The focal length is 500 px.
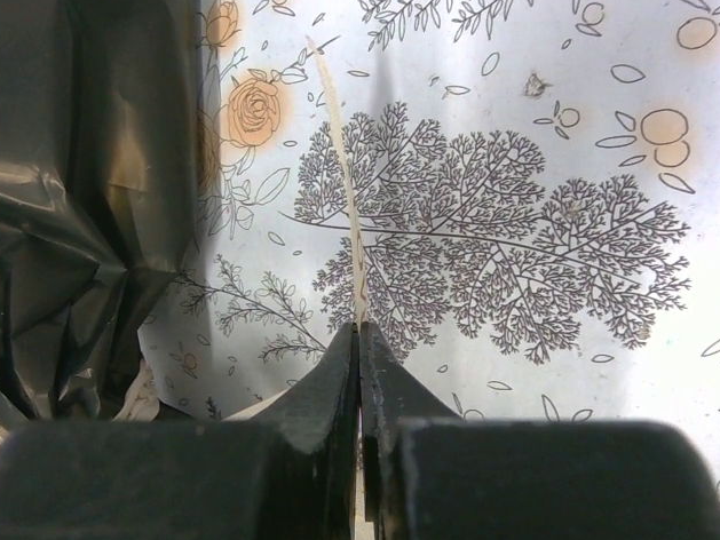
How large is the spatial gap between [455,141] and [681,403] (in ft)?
0.34

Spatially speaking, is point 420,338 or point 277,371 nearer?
point 420,338

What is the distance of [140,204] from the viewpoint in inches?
6.92

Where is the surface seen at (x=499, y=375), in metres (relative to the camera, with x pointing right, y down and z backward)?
(0.046, 0.035, -0.161)

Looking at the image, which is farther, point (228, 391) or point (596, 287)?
point (228, 391)

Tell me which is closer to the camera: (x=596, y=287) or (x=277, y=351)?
(x=596, y=287)

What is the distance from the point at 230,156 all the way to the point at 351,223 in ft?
0.21

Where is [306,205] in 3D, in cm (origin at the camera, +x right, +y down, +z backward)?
(-2.0, -2.5, -18.9)

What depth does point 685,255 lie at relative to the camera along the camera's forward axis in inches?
5.27

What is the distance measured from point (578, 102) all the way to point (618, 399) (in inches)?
3.47

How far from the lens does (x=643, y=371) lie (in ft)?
0.46

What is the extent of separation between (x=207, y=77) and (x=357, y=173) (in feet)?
0.27

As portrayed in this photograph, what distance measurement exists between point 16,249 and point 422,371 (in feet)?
0.47

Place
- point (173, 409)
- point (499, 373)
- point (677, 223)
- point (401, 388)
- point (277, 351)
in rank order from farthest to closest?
1. point (173, 409)
2. point (277, 351)
3. point (499, 373)
4. point (677, 223)
5. point (401, 388)

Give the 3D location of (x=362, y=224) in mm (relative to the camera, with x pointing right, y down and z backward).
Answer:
(1, -16, -179)

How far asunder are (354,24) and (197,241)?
0.11m

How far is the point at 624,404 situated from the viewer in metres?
0.14

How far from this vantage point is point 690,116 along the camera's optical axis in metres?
0.13

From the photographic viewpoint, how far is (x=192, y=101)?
19.7 cm

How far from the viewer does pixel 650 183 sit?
13.6 cm

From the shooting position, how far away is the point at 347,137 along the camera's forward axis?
0.584 feet

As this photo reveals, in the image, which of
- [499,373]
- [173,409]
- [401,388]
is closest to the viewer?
[401,388]

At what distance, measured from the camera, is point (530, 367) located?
0.512ft
